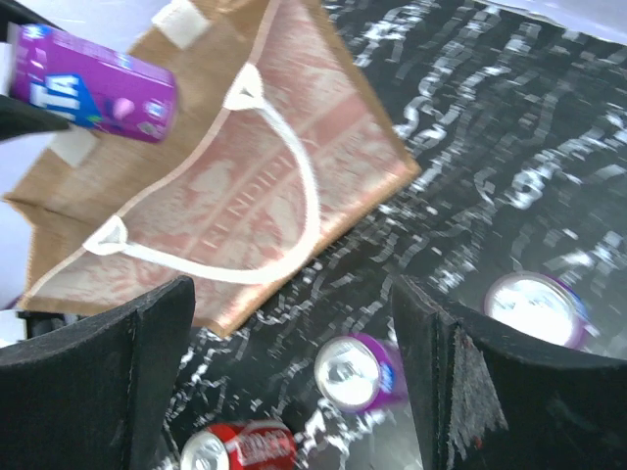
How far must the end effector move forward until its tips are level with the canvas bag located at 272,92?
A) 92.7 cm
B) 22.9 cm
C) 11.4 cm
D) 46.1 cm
B
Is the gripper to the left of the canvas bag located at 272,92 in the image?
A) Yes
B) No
B
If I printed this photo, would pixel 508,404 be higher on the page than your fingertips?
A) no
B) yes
A
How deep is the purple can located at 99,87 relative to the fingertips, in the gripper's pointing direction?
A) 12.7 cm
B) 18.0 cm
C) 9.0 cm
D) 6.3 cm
B
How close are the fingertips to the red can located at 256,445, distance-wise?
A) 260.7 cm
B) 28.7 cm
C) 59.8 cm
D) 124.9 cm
B
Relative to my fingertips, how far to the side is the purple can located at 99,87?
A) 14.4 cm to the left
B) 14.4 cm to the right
A
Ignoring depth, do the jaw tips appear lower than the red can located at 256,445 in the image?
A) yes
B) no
B
